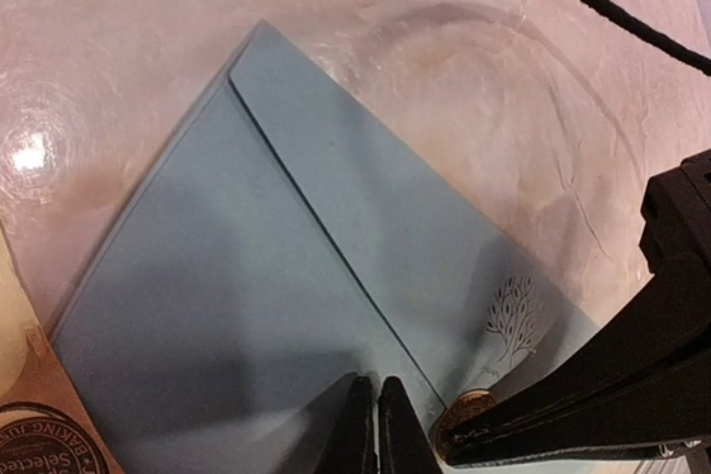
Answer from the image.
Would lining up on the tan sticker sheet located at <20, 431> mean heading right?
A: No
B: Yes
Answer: A
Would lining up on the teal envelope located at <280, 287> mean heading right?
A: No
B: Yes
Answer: A
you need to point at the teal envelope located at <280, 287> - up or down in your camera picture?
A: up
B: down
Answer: A
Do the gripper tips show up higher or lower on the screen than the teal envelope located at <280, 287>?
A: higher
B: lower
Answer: B
